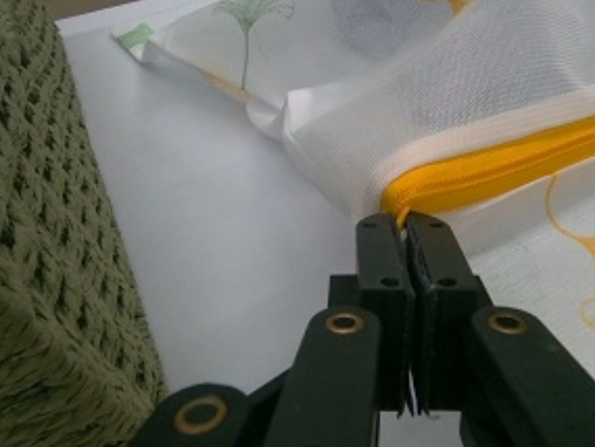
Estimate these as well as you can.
Can you tell how far the surface at (284, 203) is from the camera? No need to be exact. Answer: approximately 21 cm
What's the distance from my viewpoint to the surface at (92, 74)? No need to be exact. Answer: approximately 33 cm
Which is nearer to the camera, would you say: the surface at (458, 153) or the surface at (420, 312)? Answer: the surface at (420, 312)
Estimate how far the surface at (92, 74) lies from the surface at (420, 312) in the physical scene. No need to be exact. Answer: approximately 32 cm
Of the surface at (414, 178) and the surface at (460, 372), which one is farther from the camera? Answer: the surface at (414, 178)
Please tell me the depth of the surface at (228, 118) as seen from the camera. No need to be exact. Answer: approximately 26 cm
